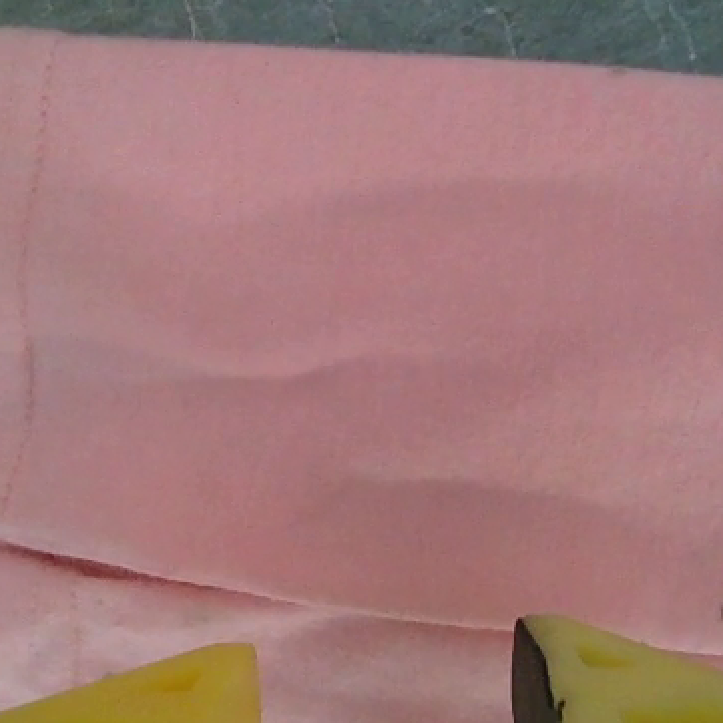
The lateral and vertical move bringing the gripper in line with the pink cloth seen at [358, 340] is 0.004 m left and 0.019 m up.
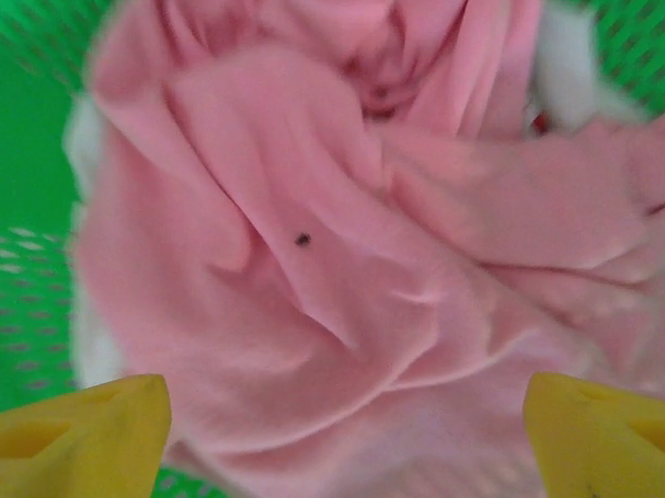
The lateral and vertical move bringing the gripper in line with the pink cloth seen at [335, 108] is 0.003 m left and 0.046 m up.
